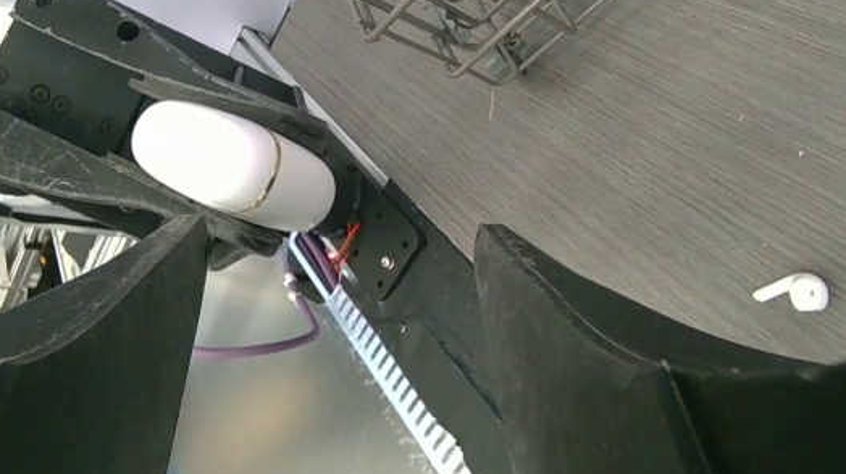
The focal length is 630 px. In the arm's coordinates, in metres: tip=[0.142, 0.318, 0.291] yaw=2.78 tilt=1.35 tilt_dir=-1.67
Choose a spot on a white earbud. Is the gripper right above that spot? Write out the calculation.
White earbud: at (808, 292)
Where the gripper would land: (748, 318)
Offset right in the picture ≈ 0.031 m
Offset up in the picture ≈ 0.009 m
Picture right, in the arm's axes = (cos(yaw), sin(yaw)) = (cos(2.78), sin(2.78)) = (-0.935, 0.354)
Picture up, in the arm's axes = (-sin(yaw), cos(yaw)) = (-0.354, -0.935)
Move = offset right × picture right + offset up × picture up = 0.031 × (-0.935, 0.354) + 0.009 × (-0.354, -0.935) = (-0.032, 0.003) m
Goal = tip + move = (0.142, 0.318) + (-0.032, 0.003) = (0.110, 0.321) m
Distance to move = √((-0.032)² + 0.003²) = 0.032 m
Lined up (within 0.02 m)? 0.032 ≥ 0.02, so no
